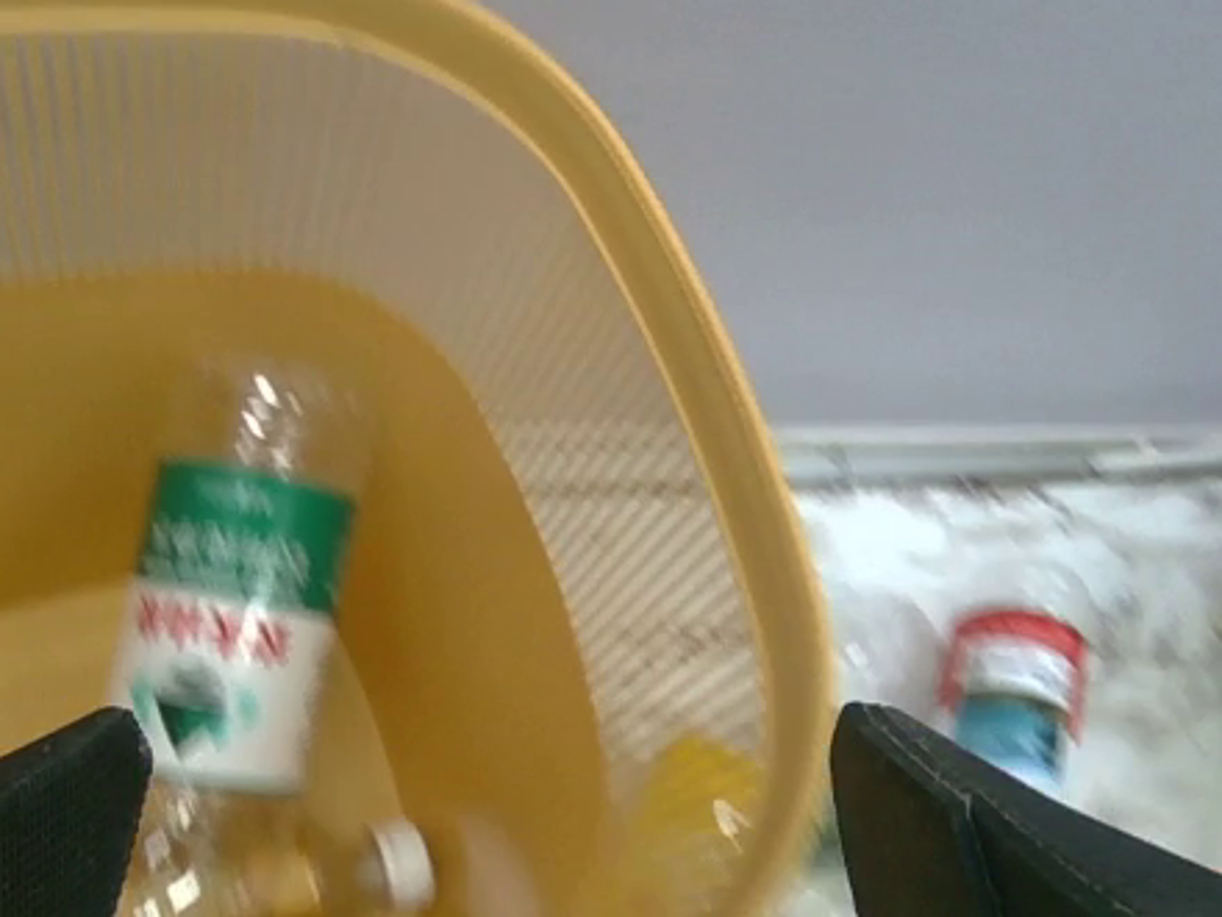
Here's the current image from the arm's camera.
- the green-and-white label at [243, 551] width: 6 cm
